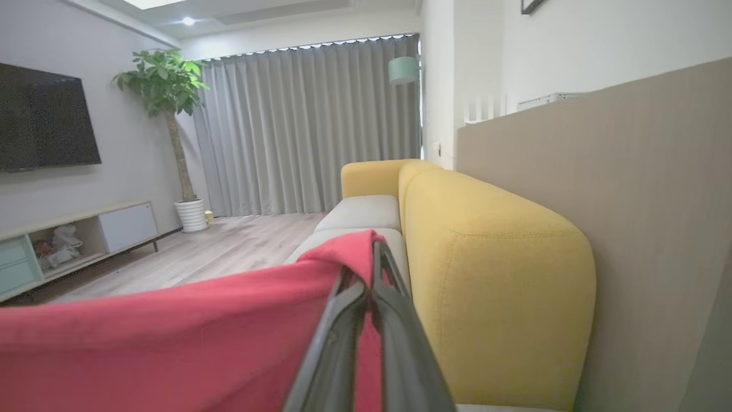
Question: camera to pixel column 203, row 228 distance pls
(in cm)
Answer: That's 338 centimetres.

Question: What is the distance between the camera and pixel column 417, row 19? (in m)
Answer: Around 3.23 metres.

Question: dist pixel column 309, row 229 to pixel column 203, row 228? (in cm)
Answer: Around 138 centimetres.

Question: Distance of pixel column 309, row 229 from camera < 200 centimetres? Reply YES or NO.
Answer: NO

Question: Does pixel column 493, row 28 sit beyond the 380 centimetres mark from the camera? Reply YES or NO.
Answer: NO

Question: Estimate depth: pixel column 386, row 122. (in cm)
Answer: Its depth is about 356 centimetres.

